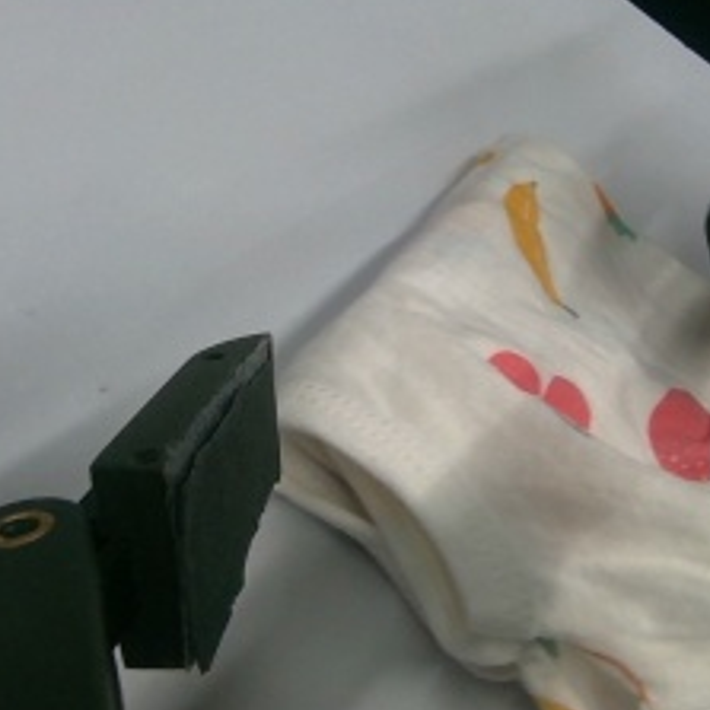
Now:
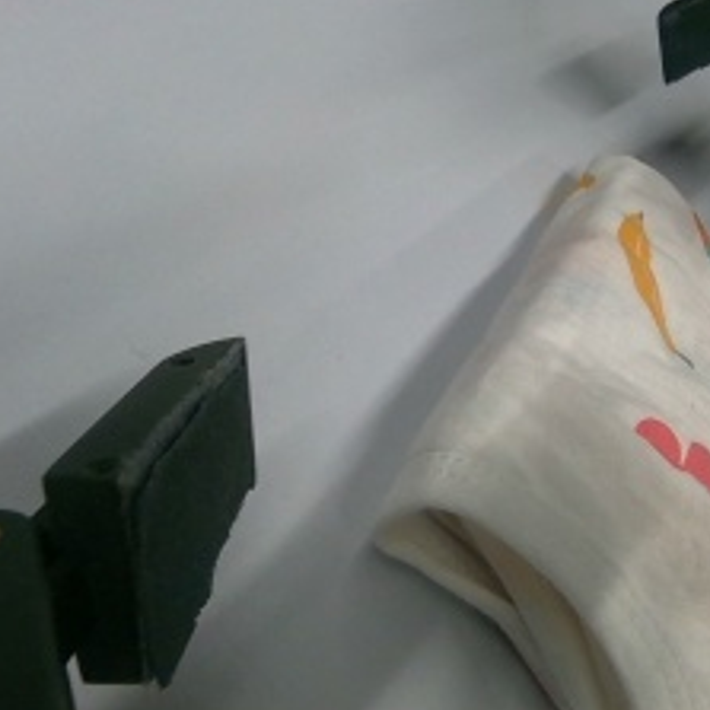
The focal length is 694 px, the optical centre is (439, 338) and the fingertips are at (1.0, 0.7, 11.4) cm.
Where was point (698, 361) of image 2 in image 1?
[585, 313]
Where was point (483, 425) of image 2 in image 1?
[335, 356]
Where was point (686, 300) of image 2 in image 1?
[576, 259]
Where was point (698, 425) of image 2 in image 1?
[568, 363]
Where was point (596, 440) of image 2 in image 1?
[442, 366]
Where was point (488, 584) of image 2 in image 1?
[349, 505]
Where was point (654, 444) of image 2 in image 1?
[506, 372]
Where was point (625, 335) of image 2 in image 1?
[498, 284]
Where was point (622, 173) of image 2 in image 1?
[519, 148]
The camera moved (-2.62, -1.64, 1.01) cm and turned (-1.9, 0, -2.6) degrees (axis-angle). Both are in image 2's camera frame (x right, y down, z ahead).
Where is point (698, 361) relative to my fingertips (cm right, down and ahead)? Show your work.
Same point in image 1: (585, 313)
Lens distortion: small
With the camera's turn undone = (585, 313) rotated by (1.9, 0, 2.6) degrees = (587, 297)
Parallax in x = 587 - 698 = -111 px
Pixels from centre = 587 - 439 = 148 px
Depth = (focal length * move right - pixels from centre * move ahead) / parallax = (694 * (-2.62) - 148 * 1.01) / (-111) = (-1818.28 - 149.48) / (-111) = -1967.76 / (-111) = 17.7 cm
Right of the camera = (x - centre x) * depth / focal length = (698 - 439) * 17.7 / 694 = 6.6 cm
Down from the camera = (y - centre y) * depth / focal length = (361 - 338) * 17.7 / 694 = 0.6 cm
From the fingertips = (right, down, depth) - fingertips = (6.6, 0.6, 17.7) - (1.0, 0.7, 11.4) = (5.6, -0.1, 6.3) cm
Between the fingers? no
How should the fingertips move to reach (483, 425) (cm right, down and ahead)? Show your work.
Same point in image 1: (335, 356)
Lens distortion: small
With the camera's turn undone = (335, 356) rotated by (1.9, 0, 2.6) degrees = (335, 328)
Parallax in x = 335 - 483 = -148 px
Pixels from centre = 335 - 439 = -104 px
Depth = (focal length * move right - pixels from centre * move ahead) / parallax = (694 * (-2.62) - (-104) * 1.01) / (-148) = (-1818.28 - (-105.04)) / (-148) = -1713.24 / (-148) = 11.6 cm
Right of the camera = (x - centre x) * depth / focal length = (483 - 439) * 11.6 / 694 = 0.7 cm
Down from the camera = (y - centre y) * depth / focal length = (425 - 338) * 11.6 / 694 = 1.5 cm
From the fingertips = (right, down, depth) - fingertips = (0.7, 1.5, 11.6) - (1.0, 0.7, 11.4) = (-0.3, 0.8, 0.2) cm
Between the fingers? yes
